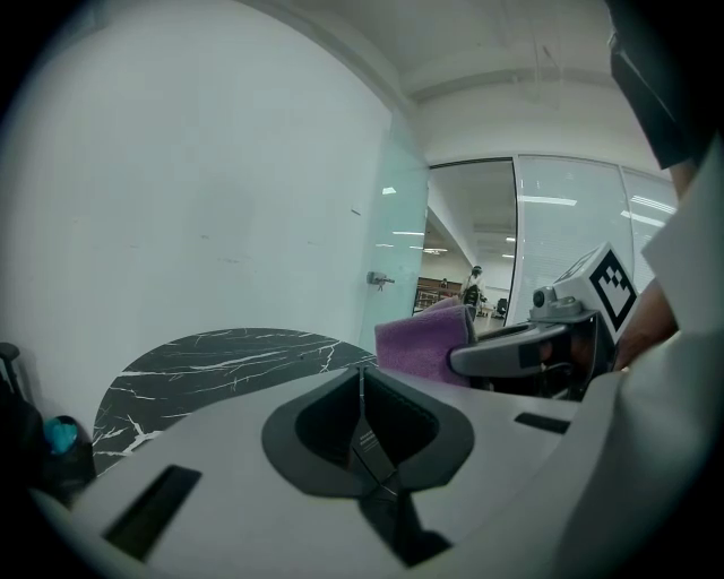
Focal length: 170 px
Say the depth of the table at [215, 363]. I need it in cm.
Approximately 37 centimetres
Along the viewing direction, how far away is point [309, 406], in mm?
Approximately 62 millimetres
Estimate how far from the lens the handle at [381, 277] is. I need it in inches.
Approximately 41 inches
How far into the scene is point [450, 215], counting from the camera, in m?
Approximately 3.04 metres
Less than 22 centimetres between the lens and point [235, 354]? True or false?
False
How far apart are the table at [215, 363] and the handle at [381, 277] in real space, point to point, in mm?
Approximately 903 millimetres
